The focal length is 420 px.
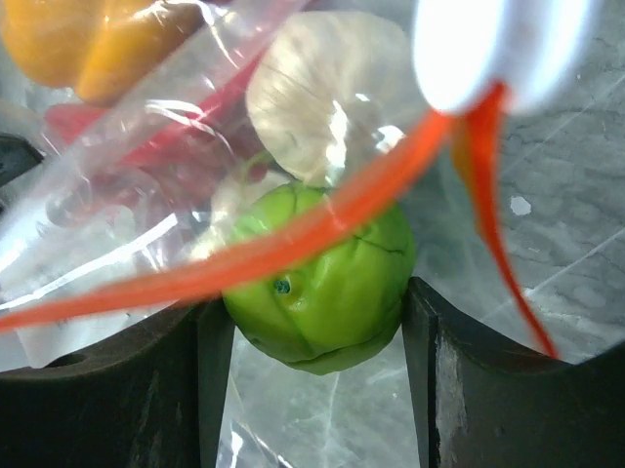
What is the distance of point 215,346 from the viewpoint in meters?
0.114

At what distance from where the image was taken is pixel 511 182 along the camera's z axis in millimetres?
147

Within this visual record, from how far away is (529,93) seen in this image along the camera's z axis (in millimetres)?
134

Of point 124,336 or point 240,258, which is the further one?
point 240,258

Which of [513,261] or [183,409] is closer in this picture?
[183,409]

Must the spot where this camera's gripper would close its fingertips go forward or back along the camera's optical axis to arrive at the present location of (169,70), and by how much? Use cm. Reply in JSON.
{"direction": "forward", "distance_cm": 2.5}

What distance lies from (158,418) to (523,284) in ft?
0.439

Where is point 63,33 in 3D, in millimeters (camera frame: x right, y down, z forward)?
(-97, -78, 170)

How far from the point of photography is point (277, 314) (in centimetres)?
11.8

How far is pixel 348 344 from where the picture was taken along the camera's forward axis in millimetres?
123

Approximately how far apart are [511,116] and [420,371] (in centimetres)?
9.3

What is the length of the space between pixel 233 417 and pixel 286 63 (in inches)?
10.00

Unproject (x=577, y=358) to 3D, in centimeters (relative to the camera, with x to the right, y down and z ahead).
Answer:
(9.9, 4.7, 15.2)

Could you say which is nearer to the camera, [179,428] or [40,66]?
[179,428]

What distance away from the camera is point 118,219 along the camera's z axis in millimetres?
219

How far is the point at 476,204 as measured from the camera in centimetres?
15.7

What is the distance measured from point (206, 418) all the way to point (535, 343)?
12.6 centimetres

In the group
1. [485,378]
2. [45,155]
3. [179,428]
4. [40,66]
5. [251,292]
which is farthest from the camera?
[45,155]

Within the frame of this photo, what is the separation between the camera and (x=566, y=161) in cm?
13.5

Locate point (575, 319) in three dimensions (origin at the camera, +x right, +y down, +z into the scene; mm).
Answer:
(96, 31, 148)

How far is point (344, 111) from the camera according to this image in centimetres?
13.7

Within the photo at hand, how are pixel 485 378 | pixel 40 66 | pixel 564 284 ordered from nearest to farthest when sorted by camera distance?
pixel 485 378 < pixel 564 284 < pixel 40 66

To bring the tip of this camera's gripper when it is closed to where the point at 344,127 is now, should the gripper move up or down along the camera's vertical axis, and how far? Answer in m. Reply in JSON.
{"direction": "up", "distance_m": 0.053}

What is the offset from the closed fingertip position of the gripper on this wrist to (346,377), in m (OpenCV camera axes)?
(0.014, 0.059, 0.077)

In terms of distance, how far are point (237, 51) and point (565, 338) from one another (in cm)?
16.7

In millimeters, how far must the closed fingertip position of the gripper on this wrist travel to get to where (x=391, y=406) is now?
102

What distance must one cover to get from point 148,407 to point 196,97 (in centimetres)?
13.4
